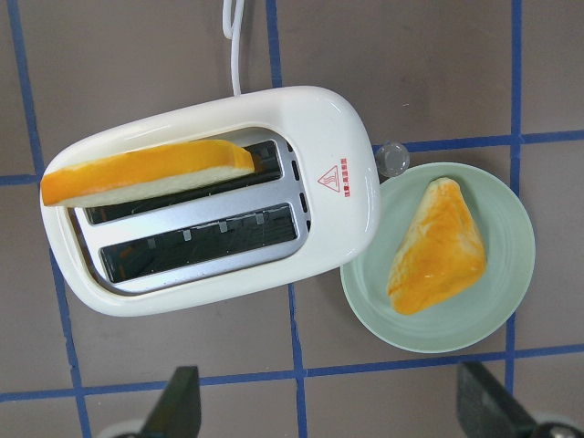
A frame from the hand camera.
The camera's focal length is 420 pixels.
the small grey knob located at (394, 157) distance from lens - 0.296 m
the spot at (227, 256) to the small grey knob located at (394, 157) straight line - 0.134 m
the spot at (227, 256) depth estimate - 0.286 m
